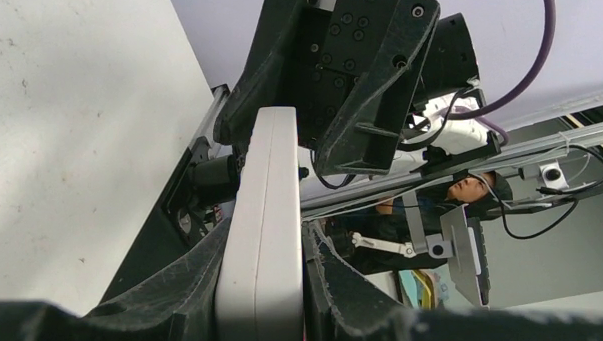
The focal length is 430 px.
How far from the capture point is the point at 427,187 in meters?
0.94

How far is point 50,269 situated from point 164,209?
187 millimetres

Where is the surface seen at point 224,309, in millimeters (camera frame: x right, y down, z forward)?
(-16, 28, 87)

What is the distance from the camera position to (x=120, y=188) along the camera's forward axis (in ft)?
1.41

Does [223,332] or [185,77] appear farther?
[185,77]

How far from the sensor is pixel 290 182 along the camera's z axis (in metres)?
0.14

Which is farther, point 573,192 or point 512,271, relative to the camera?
point 512,271

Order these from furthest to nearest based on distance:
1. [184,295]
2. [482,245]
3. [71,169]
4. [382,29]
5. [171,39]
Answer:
[482,245] > [171,39] > [71,169] > [382,29] > [184,295]

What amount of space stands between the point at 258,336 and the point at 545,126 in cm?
108.1

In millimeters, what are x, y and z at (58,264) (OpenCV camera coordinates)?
(-189, 73, 326)

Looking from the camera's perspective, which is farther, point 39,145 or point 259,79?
point 39,145

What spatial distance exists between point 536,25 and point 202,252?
2.974 feet

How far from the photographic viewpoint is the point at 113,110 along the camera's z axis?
1.495ft

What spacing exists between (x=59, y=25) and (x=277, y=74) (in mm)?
279

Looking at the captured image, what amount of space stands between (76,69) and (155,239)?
0.628ft

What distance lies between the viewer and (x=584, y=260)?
9.712 ft

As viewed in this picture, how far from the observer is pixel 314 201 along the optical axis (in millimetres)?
952

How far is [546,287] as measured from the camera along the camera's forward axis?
9.490ft

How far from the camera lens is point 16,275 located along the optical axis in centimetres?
28.7

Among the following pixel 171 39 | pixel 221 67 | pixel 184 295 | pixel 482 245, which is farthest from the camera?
pixel 221 67

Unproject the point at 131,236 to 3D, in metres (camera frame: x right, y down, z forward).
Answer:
(-0.172, 0.067, 0.430)

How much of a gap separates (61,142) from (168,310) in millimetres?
349

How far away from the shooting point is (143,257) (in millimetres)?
437
